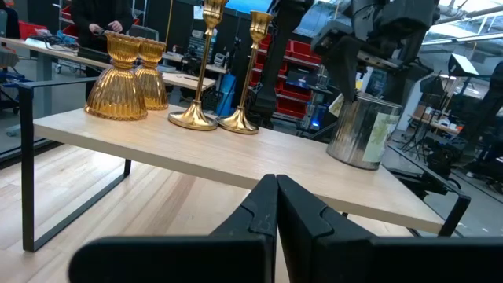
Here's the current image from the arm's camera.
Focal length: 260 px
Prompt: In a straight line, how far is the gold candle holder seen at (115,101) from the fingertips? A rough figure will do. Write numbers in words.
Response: two hundred fifty-four millimetres

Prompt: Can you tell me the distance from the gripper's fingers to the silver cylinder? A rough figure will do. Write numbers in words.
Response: two hundred sixty millimetres

